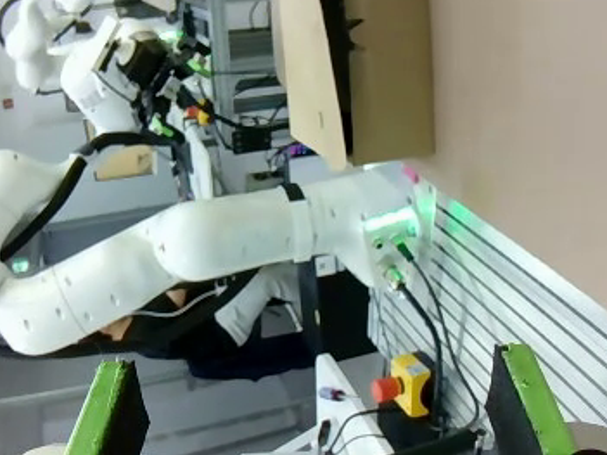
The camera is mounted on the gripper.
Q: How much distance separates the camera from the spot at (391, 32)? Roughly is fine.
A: Roughly 538 millimeters.
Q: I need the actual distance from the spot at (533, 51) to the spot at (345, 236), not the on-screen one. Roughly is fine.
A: Roughly 521 millimeters.
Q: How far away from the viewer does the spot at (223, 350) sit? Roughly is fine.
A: Roughly 2988 millimeters.
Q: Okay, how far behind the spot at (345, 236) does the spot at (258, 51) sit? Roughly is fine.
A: Roughly 1524 millimeters.
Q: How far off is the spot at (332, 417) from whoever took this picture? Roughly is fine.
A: Roughly 1128 millimeters.
